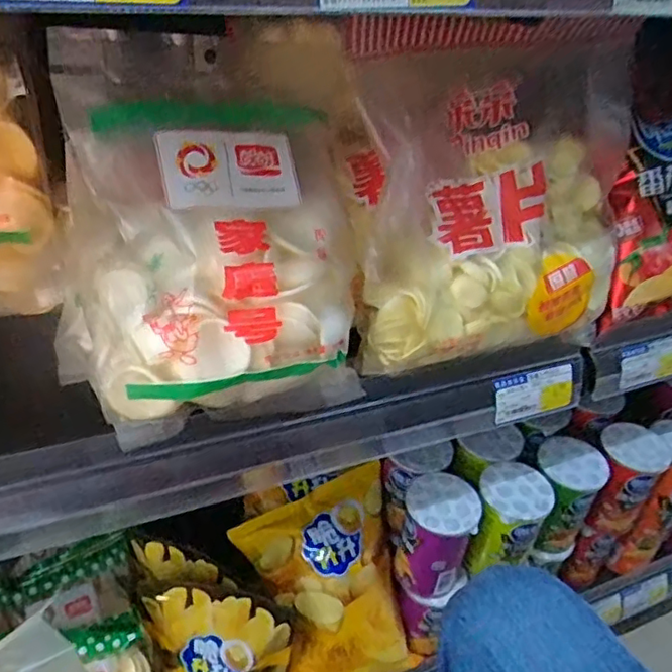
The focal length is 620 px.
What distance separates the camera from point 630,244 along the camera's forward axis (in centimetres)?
48.7

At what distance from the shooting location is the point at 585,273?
448 mm

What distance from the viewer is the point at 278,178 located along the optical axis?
38.2 cm

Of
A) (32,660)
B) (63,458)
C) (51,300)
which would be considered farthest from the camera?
(51,300)

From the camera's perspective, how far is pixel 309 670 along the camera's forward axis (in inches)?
23.38

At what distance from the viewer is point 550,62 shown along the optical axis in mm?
420

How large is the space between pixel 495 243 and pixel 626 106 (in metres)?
0.124

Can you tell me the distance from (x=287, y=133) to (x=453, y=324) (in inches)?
6.66

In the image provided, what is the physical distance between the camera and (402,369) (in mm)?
452

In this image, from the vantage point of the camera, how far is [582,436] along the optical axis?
679 millimetres

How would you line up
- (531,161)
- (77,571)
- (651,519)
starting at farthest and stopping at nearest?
(651,519) → (77,571) → (531,161)

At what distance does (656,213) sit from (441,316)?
19.4 centimetres

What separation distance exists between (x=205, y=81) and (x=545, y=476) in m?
0.469

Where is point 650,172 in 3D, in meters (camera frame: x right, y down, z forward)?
(0.235, -0.123, 0.466)

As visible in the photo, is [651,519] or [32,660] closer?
[32,660]

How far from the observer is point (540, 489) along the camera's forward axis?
1.940 feet

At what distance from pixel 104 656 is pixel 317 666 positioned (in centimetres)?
19.5

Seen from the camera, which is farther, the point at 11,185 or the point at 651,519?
the point at 651,519

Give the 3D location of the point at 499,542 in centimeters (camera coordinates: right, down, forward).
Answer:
(15.7, 19.8, 59.7)

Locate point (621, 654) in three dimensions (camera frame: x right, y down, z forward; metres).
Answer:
(0.188, 0.210, 0.410)

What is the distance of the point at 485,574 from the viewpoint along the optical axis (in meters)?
0.450

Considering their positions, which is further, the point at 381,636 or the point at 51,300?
the point at 381,636

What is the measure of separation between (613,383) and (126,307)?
1.315 ft
